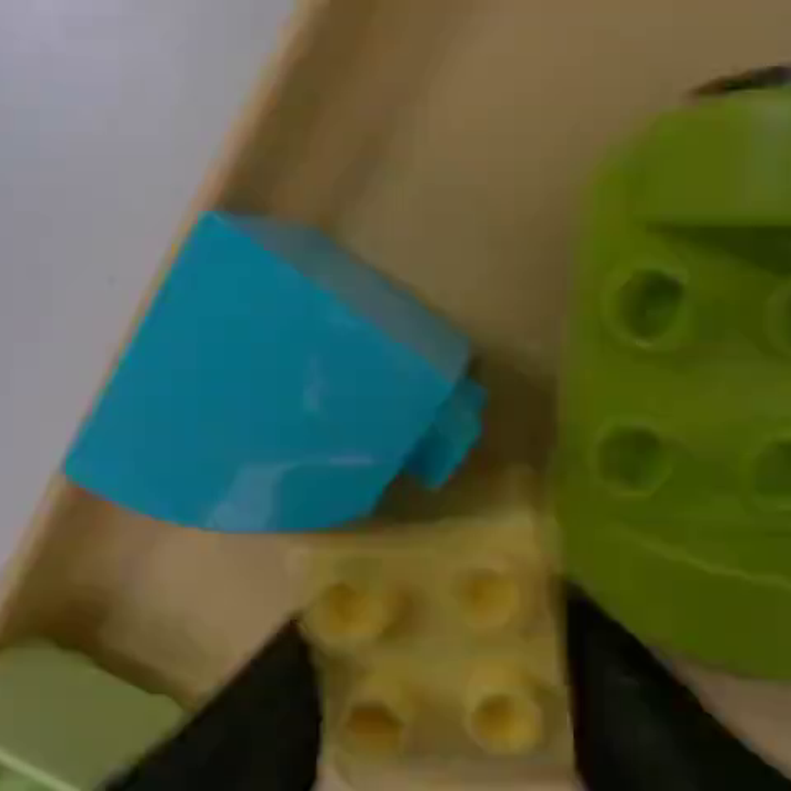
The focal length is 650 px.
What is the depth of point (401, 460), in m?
0.065
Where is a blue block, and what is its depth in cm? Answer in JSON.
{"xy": [282, 379], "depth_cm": 6.3}
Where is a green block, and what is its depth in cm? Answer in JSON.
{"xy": [758, 477], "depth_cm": 6.5}
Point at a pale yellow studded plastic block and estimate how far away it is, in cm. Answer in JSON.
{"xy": [432, 617], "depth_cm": 7.7}
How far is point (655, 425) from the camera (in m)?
0.067
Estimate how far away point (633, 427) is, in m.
0.068
